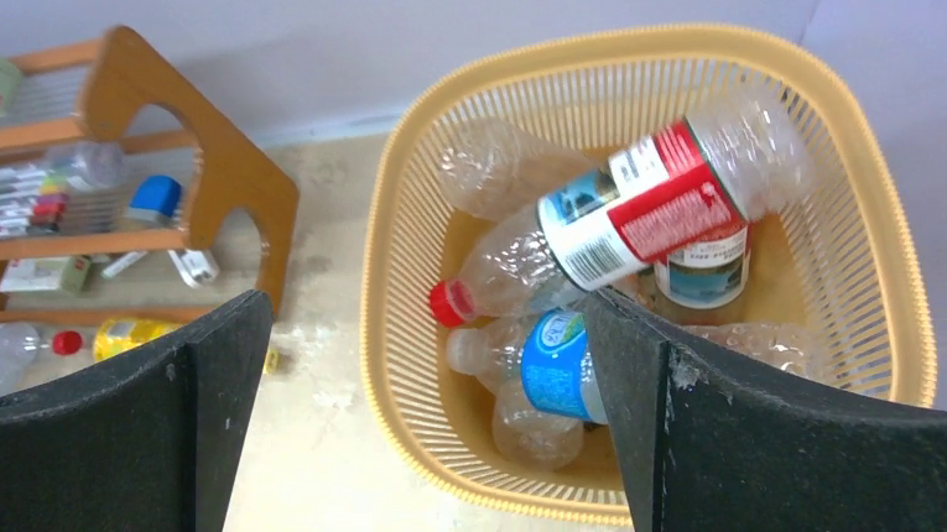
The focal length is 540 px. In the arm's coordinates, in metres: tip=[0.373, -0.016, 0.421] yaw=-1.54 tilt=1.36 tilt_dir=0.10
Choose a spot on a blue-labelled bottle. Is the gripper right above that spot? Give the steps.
Blue-labelled bottle: at (553, 366)
Going straight down, the gripper lands at: (529, 404)
Gap right in the picture ≈ 0.019 m
Gap up in the picture ≈ 0.016 m
Picture right, in the arm's axes = (cos(yaw), sin(yaw)) = (cos(-1.54), sin(-1.54)) = (0.031, -1.000)
Picture up, in the arm's axes = (-sin(yaw), cos(yaw)) = (1.000, 0.031)
Move = gap right × picture right + gap up × picture up = 0.019 × (0.031, -1.000) + 0.016 × (1.000, 0.031) = (0.017, -0.019) m
Target = tip + move = (0.373, -0.016) + (0.017, -0.019) = (0.390, -0.035) m
Length of the move = √(0.017² + (-0.019)²) = 0.025 m
Lined up (within 0.02 m)? 0.025 ≥ 0.02, so no
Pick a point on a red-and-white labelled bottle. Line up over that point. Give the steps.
Red-and-white labelled bottle: at (640, 210)
Going straight down, the gripper lands at: (529, 404)
Gap right in the picture ≈ 0.074 m
Gap up in the picture ≈ 0.083 m
Picture right, in the arm's axes = (cos(yaw), sin(yaw)) = (cos(-1.54), sin(-1.54)) = (0.031, -1.000)
Picture up, in the arm's axes = (-sin(yaw), cos(yaw)) = (1.000, 0.031)
Move = gap right × picture right + gap up × picture up = 0.074 × (0.031, -1.000) + 0.083 × (1.000, 0.031) = (0.085, -0.071) m
Target = tip + move = (0.373, -0.016) + (0.085, -0.071) = (0.458, -0.087) m
Length of the move = √(0.085² + (-0.071)²) = 0.111 m
Lined up to begin with (within 0.02 m)? 0.111 ≥ 0.02, so no
